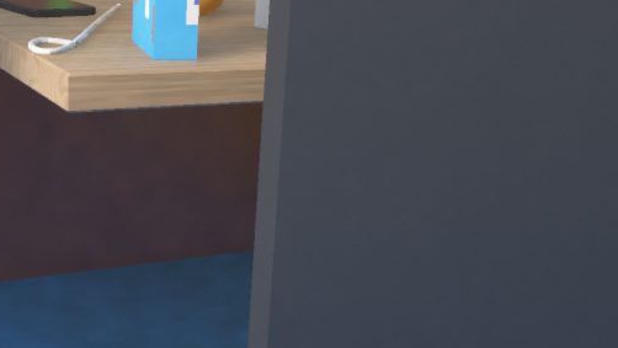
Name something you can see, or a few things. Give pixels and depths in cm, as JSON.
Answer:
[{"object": "phone", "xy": [31, 3], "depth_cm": 113.5}]

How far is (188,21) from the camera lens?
91.5cm

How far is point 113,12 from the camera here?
115.5 centimetres

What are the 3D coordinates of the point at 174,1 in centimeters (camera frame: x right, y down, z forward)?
(-10.8, -13.8, 90.7)

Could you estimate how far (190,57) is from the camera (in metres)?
0.923

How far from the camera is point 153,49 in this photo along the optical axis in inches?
35.95

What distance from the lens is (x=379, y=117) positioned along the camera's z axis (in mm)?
575

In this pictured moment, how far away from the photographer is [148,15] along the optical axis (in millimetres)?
929

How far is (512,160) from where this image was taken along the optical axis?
63.0 centimetres

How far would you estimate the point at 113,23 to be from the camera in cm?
109.1

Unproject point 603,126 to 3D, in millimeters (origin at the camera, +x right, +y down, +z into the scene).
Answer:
(168, -27, 659)
